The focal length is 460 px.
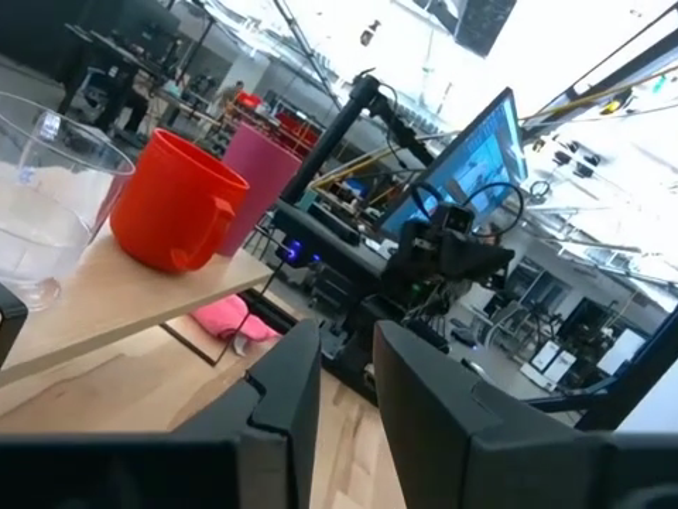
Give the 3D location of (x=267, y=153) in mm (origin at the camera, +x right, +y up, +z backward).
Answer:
(-77, 108, -486)

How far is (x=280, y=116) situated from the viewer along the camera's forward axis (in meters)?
5.072

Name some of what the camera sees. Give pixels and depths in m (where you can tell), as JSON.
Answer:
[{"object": "tumbler", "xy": [267, 161], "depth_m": 0.488}, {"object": "glass", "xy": [28, 198]}, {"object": "mug", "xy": [182, 198], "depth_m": 0.340}]

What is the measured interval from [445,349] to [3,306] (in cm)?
121.7

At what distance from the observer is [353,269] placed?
49.11 inches

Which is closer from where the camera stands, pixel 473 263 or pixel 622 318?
pixel 473 263

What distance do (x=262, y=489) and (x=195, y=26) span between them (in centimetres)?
584.3

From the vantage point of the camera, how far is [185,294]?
37.2 centimetres

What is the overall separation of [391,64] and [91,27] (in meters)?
3.250

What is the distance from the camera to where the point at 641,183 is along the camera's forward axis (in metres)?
4.699

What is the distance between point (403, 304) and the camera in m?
0.790

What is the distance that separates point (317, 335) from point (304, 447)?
3.4cm

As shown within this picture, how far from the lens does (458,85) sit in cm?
490.4

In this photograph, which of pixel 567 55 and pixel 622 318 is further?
pixel 622 318

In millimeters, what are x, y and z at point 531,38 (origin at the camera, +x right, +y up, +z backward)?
(1762, 1980, -4334)

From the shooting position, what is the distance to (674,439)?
0.037 m

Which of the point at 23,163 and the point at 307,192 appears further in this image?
the point at 307,192

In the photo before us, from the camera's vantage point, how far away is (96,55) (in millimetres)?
4521
